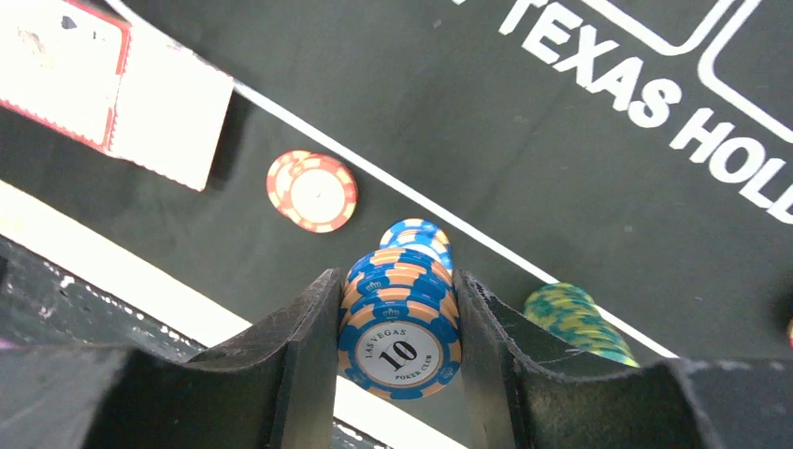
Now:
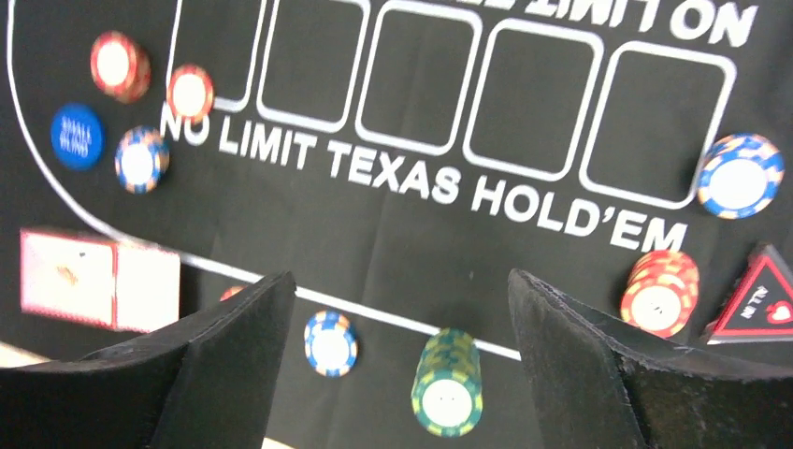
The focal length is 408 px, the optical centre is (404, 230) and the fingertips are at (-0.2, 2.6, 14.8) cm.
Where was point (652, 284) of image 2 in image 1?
out of view
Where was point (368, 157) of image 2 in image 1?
[566, 25]
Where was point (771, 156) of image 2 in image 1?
out of view
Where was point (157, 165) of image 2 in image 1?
out of view
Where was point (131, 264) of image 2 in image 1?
[149, 64]
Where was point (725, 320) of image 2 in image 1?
out of view
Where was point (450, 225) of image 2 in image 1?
[633, 158]
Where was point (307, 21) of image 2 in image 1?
out of view
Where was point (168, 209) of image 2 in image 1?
out of view
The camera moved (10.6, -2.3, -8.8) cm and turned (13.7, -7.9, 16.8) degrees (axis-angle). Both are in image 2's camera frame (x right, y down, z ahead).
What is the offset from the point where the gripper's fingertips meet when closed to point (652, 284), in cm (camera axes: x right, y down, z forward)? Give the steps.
Match in image 1: out of view, so can't triangulate
Estimated depth ≈ 25.1 cm
Right of the camera ≈ 15.5 cm
Down from the camera ≈ 3.4 cm
From the fingertips = (right, down, depth) - fingertips = (15.5, 3.4, 25.1) - (-0.2, 2.6, 14.8) = (15.7, 0.8, 10.3) cm
Between the fingers? no
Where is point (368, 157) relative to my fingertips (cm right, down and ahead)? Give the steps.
Match in image 1: (566, 25)
Lens distortion: small
Without the rotation = (566, 25) rotated by (-13.7, 7.9, -16.8) degrees = (563, 85)
Parallax in x = 563 - 368 = 195 px
Pixels from centre = 563 - 404 = 159 px
Depth = (focal length · move right - pixels from centre · move ahead) / parallax = (408 · 10.6 - 159 · (-8.8)) / 195 = (4324.8 - (-1399.2)) / 195 = 5724 / 195 = 29.4 cm
Right of the camera = (x - centre x) · depth / focal length = (368 - 404) · 29.4 / 408 = -2.6 cm
Down from the camera = (y - centre y) · depth / focal length = (157 - 230) · 29.4 / 408 = -5.3 cm
From the fingertips = (right, down, depth) - fingertips = (-2.6, -5.3, 29.4) - (-0.2, 2.6, 14.8) = (-2.4, -7.9, 14.6) cm
Between the fingers? no
